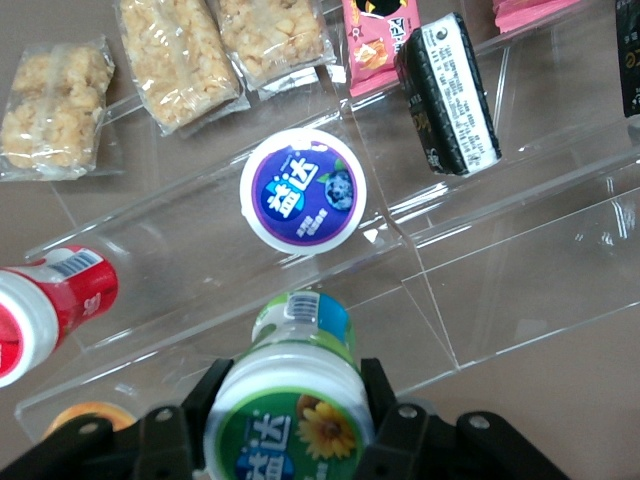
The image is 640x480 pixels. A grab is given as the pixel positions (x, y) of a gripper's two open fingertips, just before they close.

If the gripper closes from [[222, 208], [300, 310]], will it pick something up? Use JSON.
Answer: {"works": false, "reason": "slips"}

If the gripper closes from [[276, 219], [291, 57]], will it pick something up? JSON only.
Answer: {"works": false, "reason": "finger_hits_object"}

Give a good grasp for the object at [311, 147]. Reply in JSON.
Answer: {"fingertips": [[243, 141], [366, 235]]}

